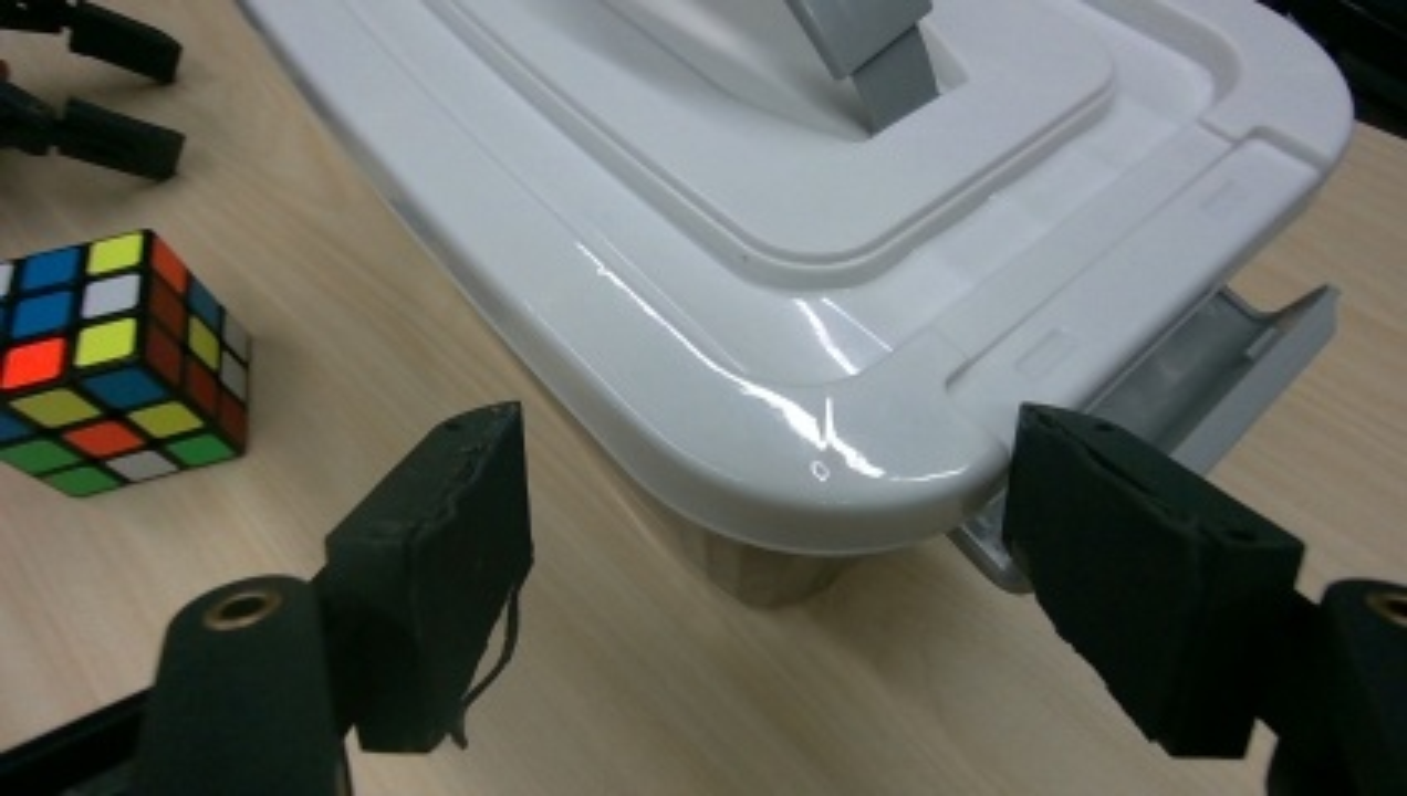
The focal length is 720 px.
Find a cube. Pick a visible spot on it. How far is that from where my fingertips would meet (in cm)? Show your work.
Where the fingertips would meet: at (759, 439), depth ≈ 11.2 cm
Cube: at (124, 346), depth ≈ 20.3 cm
Ahead = object depth - fingertip depth = 20.3 - 11.2 = 9.1 cm
Right of the fingertips ≈ -17.3 cm
Down from the fingertips ≈ -2.1 cm
Distance = √(ahead² + right² + down²) = √(9.1² + (-17.3)² + (-2.1)²) = 19.7 cm
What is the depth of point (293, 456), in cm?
24.9
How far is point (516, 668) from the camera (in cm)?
21.1
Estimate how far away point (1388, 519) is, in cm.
23.5
